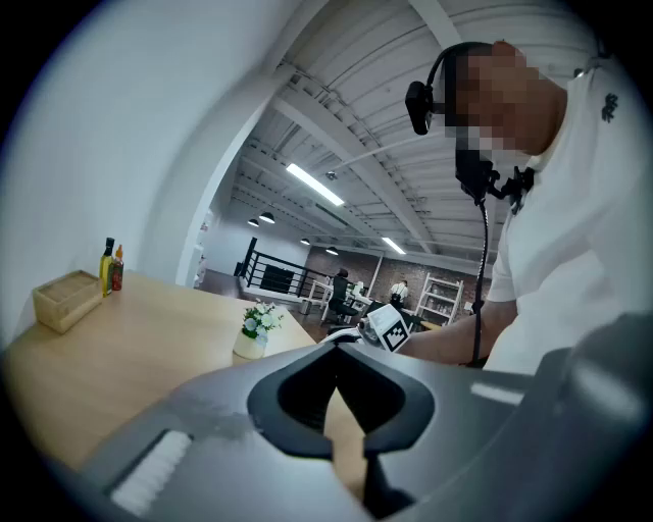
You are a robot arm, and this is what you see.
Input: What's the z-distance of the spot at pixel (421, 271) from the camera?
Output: Around 4.08 meters.
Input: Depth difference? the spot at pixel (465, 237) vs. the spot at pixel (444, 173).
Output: Around 1.20 meters.
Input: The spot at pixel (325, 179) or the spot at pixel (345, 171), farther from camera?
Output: The spot at pixel (325, 179).
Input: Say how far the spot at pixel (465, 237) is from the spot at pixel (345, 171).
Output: Around 3.18 meters.
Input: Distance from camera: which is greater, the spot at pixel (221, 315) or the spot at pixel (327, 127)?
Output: The spot at pixel (327, 127).
